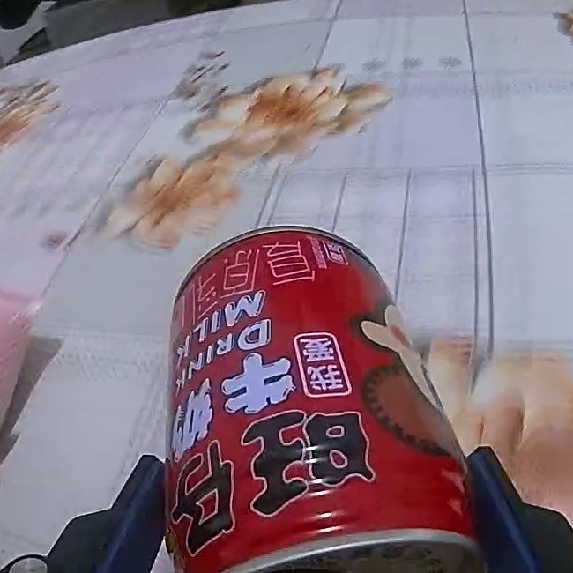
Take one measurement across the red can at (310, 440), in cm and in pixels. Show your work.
True size ≈ 5.6 cm
Edges: (168, 465), (444, 417)
Apparent size = √((444 - 168)² + (465 - 417)²) = 280 px
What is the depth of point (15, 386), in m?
0.193
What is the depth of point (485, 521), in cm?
9.3
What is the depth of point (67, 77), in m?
0.422
